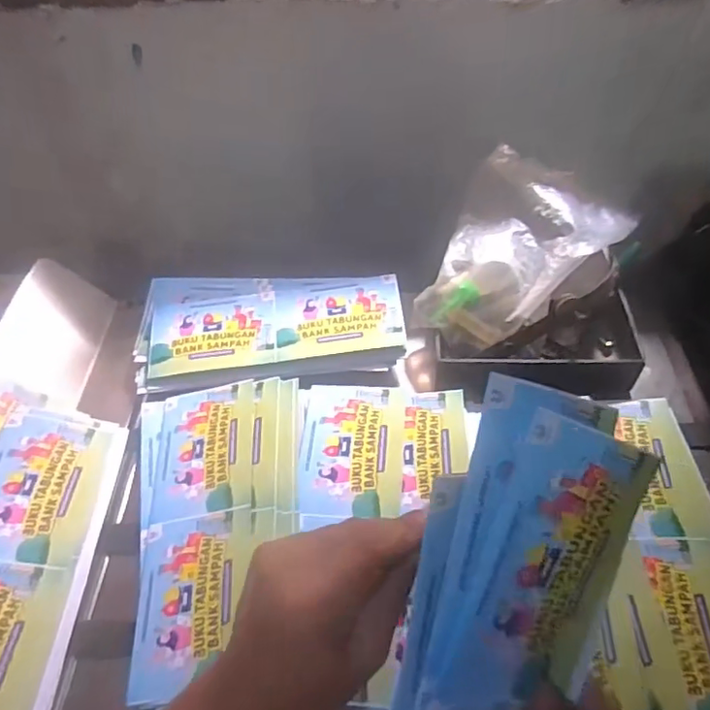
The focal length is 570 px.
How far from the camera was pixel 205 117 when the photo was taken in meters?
0.79

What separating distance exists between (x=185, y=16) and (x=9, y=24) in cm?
22.9

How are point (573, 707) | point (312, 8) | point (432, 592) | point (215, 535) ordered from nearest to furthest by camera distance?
point (432, 592) < point (573, 707) < point (215, 535) < point (312, 8)

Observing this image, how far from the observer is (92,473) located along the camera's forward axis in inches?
24.22

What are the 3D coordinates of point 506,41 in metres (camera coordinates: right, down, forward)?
(0.190, -0.392, 0.712)

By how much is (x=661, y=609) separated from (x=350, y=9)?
2.339 ft

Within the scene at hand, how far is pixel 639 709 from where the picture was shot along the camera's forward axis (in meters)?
0.45

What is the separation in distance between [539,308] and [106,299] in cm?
59.3

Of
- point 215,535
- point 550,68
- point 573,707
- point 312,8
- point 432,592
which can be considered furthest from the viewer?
point 550,68

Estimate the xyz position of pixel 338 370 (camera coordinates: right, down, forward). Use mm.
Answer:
(-19, 18, 665)

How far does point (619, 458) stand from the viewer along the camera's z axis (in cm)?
31.5

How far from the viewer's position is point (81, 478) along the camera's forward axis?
608mm

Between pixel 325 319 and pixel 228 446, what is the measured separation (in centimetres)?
19.3

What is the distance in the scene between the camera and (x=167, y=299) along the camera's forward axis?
733 mm

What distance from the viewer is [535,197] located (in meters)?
0.68

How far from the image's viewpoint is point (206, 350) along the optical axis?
0.68m

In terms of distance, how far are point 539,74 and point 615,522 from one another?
631mm

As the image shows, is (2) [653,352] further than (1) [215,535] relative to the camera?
Yes

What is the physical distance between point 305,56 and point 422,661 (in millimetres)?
678

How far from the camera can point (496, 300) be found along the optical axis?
2.156 ft

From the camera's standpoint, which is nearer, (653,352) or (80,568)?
(80,568)

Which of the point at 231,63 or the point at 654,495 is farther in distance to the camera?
the point at 231,63

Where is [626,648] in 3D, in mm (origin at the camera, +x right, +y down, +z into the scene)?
(226, 245, 476)
